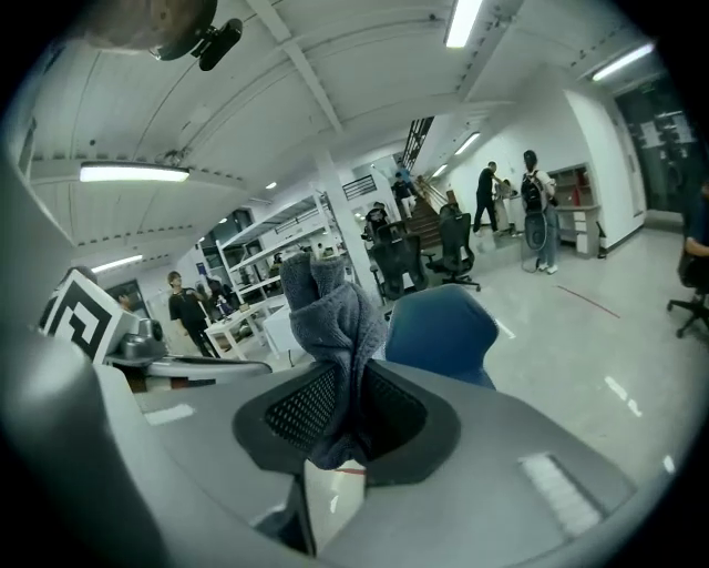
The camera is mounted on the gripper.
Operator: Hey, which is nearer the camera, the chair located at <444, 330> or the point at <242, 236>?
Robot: I'd say the chair located at <444, 330>.
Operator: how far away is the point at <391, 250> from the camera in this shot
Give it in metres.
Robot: The depth is 1.568m.
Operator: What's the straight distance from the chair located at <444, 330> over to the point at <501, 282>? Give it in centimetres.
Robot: Approximately 193.8cm.
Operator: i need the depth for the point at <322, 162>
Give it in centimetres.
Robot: 233.2cm from the camera.
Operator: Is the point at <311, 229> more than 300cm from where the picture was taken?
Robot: Nope.
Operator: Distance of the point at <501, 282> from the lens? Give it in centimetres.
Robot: I'd say 175.7cm.
